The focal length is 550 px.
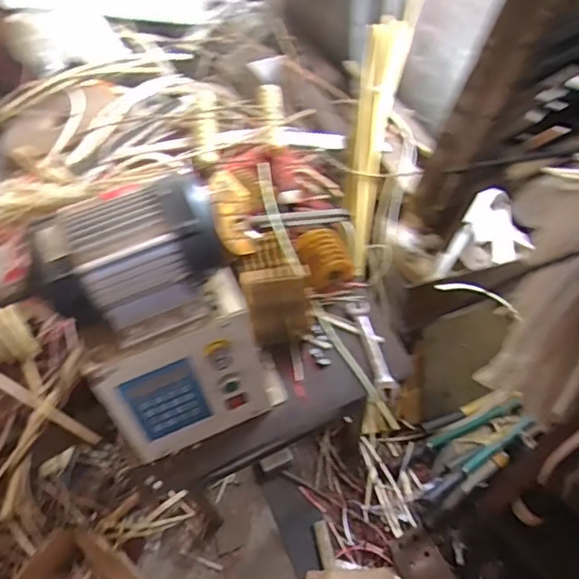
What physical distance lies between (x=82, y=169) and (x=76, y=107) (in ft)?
0.699

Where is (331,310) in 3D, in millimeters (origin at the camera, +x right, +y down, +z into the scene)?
(74, 37, 957)

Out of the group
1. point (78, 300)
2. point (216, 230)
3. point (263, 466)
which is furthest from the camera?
point (263, 466)

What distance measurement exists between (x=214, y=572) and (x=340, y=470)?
0.370 m

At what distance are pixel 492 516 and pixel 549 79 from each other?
0.904m

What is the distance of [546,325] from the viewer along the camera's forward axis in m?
0.608

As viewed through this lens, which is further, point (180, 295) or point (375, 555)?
point (375, 555)

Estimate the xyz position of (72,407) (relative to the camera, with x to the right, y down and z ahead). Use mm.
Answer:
(-371, 203, 938)

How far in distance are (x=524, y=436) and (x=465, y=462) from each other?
0.557ft

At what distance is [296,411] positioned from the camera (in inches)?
34.07

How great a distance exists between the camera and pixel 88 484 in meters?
1.391

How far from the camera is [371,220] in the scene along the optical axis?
4.591 ft

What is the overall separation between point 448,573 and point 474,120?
0.941 metres

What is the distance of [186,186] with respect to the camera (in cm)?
63.6

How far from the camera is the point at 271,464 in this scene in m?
1.339

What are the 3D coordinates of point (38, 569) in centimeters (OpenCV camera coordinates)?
(-46.3, 51.8, 101.2)

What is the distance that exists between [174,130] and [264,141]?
22.5 centimetres

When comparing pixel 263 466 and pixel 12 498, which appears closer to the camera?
pixel 12 498

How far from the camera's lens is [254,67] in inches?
53.10

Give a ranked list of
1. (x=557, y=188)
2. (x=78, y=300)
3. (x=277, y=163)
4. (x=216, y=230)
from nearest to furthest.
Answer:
(x=557, y=188), (x=78, y=300), (x=216, y=230), (x=277, y=163)

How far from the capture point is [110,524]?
126.1 centimetres

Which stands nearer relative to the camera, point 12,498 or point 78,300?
point 78,300

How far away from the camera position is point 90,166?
3.516 feet
